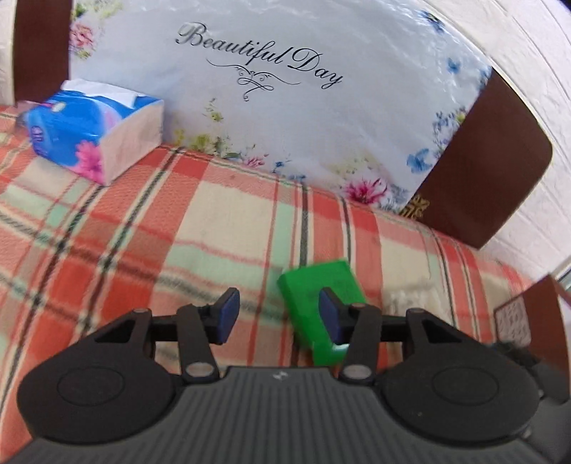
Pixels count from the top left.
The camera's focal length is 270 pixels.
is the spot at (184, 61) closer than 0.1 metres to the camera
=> No
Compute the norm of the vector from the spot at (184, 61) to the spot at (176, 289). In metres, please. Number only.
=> 0.222
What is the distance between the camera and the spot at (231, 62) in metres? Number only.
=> 0.224
